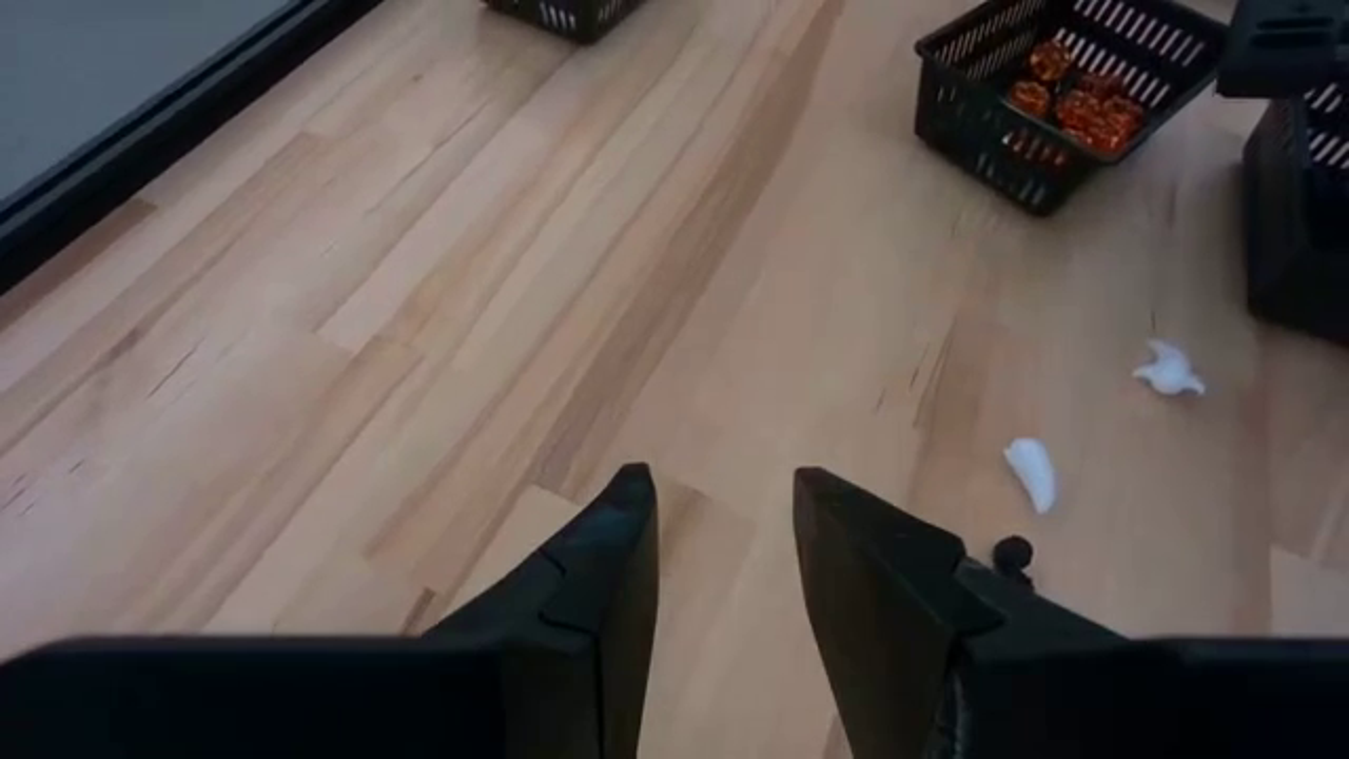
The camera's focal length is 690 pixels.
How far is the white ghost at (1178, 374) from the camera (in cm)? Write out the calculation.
True size ~ 2.4 cm
Edges: (1153, 363), (1204, 387)
Size in pixels = sqrt((1204 - 1153)**2 + (387 - 363)**2) = 56 px
Depth = focal length * true size / size in pixels = 690 * 2.4 / 56 = 29.6 cm
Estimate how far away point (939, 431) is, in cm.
28.8
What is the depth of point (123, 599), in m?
0.236
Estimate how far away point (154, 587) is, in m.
0.239
